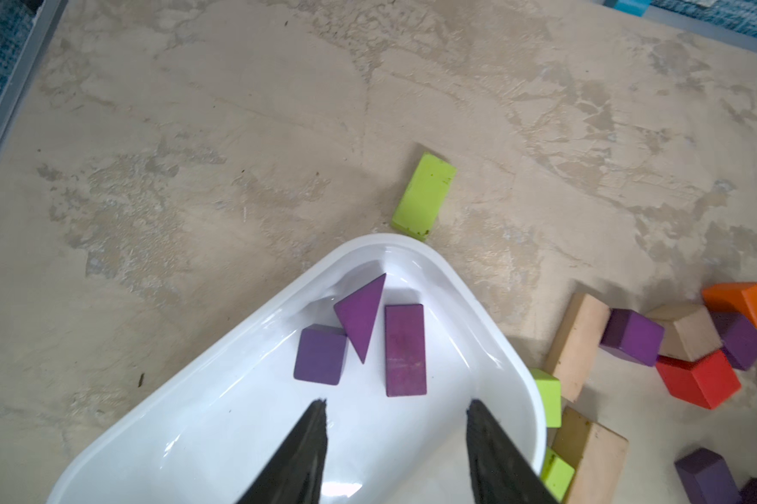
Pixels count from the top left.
My fingers vs the cube at (320, 355): how far apart, left to right?
A: 0.049 metres right
B: 0.049 metres left
Answer: B
Along the direction of approach, how far does the cube at (320, 355) lie ahead of the tips?
A: 0.241 metres
B: 0.072 metres
C: 0.132 metres
D: 0.039 metres
Answer: B
What lateral offset separates the wedge at (362, 310) from the gripper's fingertips?
A: 0.023 metres right
B: 0.023 metres left
Answer: B
please estimate depth for the wedge at (362, 310)
A: 0.347 metres
B: 0.188 metres
C: 0.638 metres
D: 0.102 metres
Answer: B
